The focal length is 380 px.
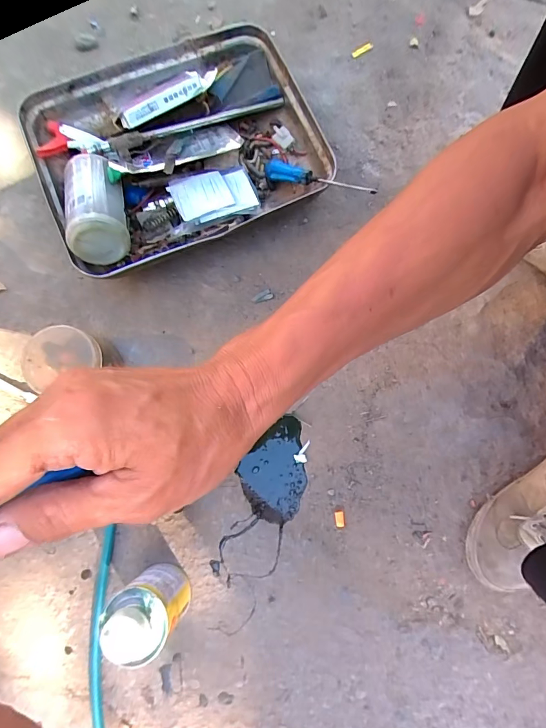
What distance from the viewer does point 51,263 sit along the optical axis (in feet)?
1.704

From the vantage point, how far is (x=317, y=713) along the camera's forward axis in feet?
1.359

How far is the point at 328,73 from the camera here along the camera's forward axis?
0.579m

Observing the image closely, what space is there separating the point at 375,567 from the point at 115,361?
41.1 centimetres

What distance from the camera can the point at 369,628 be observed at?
43.4 cm

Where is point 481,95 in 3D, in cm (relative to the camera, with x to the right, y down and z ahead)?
(30.6, -39.5, 56.1)

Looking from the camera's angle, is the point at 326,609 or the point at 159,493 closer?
the point at 159,493

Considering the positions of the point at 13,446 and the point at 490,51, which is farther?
the point at 490,51

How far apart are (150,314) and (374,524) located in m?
0.393

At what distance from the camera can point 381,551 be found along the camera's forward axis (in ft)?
1.513

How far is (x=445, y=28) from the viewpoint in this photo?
59.3 cm

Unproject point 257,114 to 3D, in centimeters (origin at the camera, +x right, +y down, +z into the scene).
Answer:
(-2.1, -34.3, 52.3)

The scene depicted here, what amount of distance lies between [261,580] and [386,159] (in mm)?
586

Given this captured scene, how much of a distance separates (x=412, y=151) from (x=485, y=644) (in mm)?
642

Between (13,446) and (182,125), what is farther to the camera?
(182,125)

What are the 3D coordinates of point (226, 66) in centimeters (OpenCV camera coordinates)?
(-6.4, -41.1, 52.7)

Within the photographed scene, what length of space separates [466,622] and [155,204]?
25.29 inches

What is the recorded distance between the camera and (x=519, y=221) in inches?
9.21

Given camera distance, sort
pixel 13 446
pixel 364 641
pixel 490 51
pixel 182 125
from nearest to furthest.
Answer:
pixel 13 446
pixel 364 641
pixel 182 125
pixel 490 51

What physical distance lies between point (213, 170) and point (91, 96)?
0.184 metres

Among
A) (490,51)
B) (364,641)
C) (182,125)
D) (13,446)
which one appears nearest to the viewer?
(13,446)

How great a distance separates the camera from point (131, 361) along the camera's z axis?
501mm

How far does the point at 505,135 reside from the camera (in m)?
0.219
